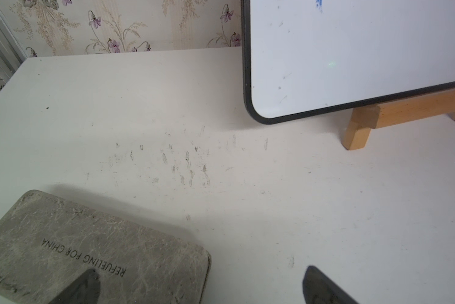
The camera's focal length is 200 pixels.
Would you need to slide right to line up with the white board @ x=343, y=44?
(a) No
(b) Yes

b

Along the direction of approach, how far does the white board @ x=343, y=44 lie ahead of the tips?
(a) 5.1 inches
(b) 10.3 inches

a

